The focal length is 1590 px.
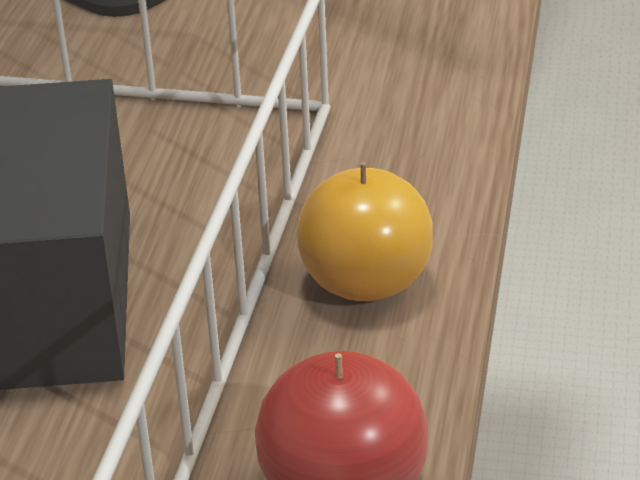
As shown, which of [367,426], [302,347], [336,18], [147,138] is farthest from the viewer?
[336,18]

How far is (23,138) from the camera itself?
2.296ft

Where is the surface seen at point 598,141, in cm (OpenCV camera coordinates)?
(36.1, -12.8, 206.3)

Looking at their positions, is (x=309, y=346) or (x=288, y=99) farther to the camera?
(x=288, y=99)

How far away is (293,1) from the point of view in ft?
3.145

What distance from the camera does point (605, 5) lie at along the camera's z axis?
2.356 metres

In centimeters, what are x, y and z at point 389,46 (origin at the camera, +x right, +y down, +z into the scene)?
(4.0, -11.1, 91.1)

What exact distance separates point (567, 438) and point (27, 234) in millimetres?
1070

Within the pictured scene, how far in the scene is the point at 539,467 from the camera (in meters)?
1.593

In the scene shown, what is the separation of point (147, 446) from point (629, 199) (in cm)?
145.5

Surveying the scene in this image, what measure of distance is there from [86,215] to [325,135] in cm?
21.6

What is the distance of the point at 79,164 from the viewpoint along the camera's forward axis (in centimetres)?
68.1

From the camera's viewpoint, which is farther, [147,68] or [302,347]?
[147,68]

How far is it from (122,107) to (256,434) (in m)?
0.313

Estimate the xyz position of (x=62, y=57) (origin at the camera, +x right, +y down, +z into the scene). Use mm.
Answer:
(-140, -99, 868)

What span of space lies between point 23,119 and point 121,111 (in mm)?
155

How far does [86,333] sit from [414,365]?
14.1 centimetres

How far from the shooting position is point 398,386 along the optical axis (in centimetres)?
59.6

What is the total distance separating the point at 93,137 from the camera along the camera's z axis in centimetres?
69.8

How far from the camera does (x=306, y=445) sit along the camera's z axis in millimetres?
580

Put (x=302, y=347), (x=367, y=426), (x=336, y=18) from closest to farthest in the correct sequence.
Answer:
(x=367, y=426) < (x=302, y=347) < (x=336, y=18)

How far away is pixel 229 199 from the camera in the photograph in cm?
65.8
